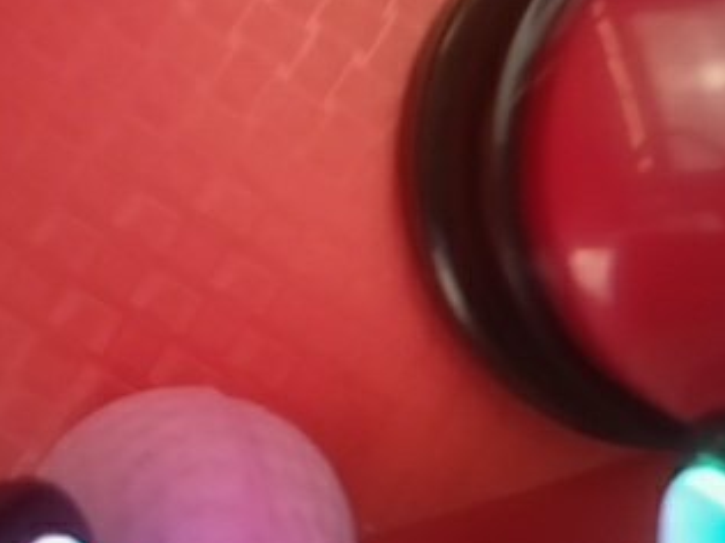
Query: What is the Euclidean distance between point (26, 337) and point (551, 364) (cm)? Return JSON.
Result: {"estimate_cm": 7.3}
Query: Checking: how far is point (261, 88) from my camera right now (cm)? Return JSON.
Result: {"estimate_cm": 11.0}
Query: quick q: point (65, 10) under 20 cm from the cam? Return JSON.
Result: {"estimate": true}
